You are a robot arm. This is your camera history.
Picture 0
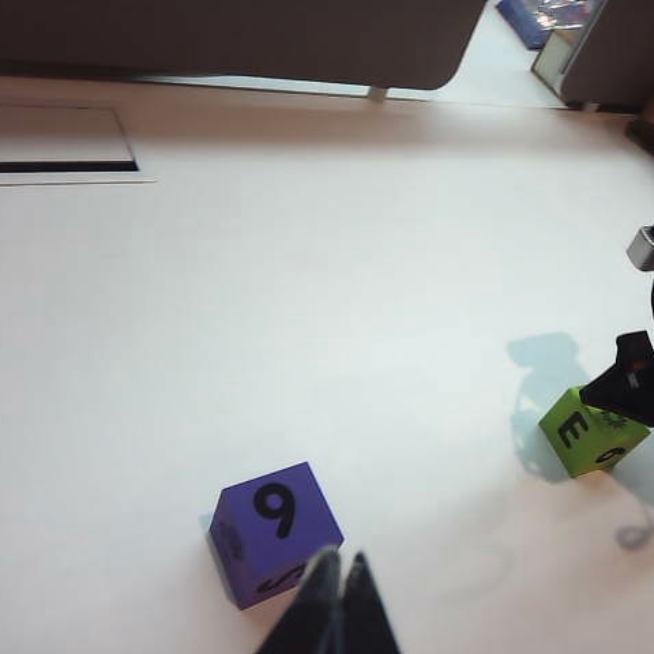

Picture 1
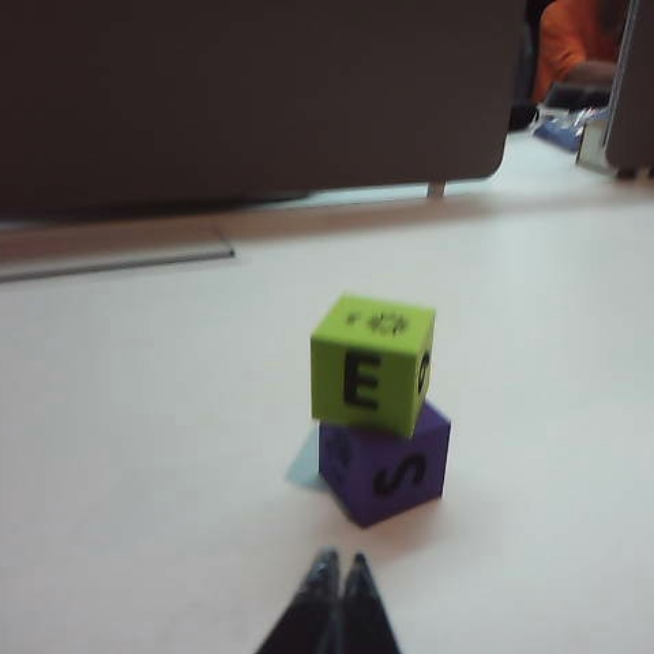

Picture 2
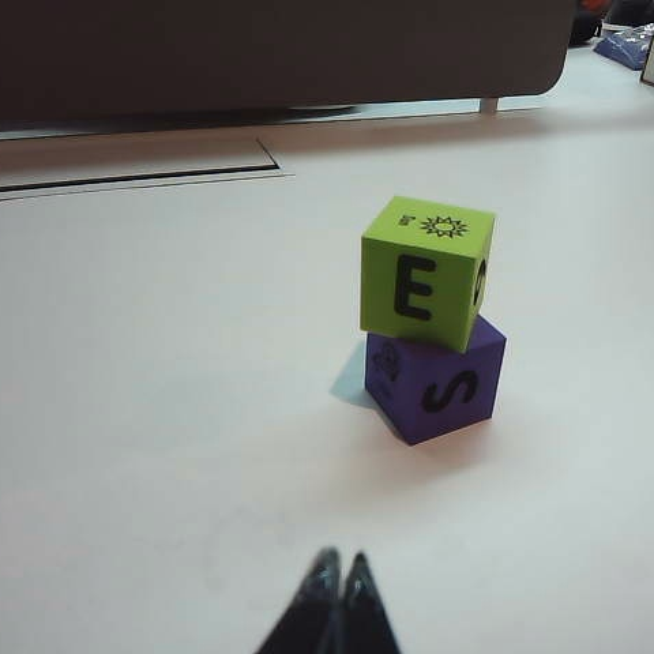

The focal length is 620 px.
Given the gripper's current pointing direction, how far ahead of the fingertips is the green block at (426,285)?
Close to 18 cm.
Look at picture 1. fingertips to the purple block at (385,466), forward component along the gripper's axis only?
Approximately 16 cm.
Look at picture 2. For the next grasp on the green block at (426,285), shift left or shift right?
From what I can see, right.
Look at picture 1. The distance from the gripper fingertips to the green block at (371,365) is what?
That's about 19 cm.
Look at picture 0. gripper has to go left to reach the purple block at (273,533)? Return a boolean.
true
